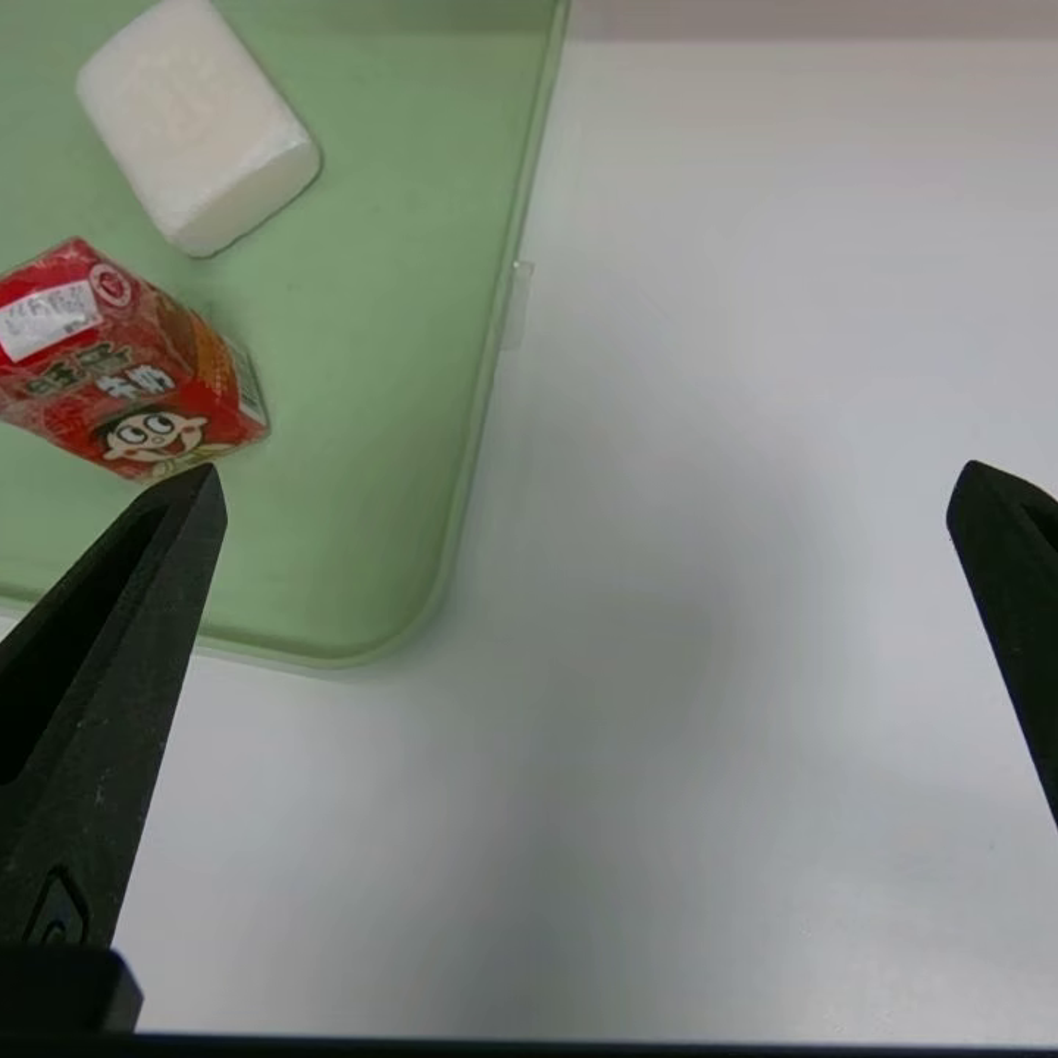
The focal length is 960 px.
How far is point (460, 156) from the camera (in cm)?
32.5
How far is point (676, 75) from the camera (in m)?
0.316
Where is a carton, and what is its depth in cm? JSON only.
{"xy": [99, 360], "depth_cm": 24.3}
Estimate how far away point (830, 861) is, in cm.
24.9
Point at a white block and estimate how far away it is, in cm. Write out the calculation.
Location: (197, 125)
Opposite edges: (125, 176), (263, 72)
Apparent size = sqrt((263 - 125)^2 + (176 - 72)^2) = 173 px
Physical size ≈ 5.9 cm
Distance = focal length * physical size / apparent size = 960 * 5.9 / 173 = 32.7 cm
